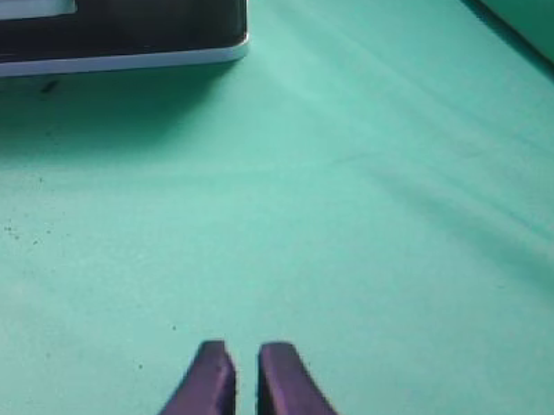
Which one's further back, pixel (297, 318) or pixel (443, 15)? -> pixel (443, 15)
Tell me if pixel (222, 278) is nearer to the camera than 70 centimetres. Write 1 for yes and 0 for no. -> 1
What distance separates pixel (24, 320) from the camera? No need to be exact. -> approx. 30 centimetres
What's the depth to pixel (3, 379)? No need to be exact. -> approx. 28 centimetres
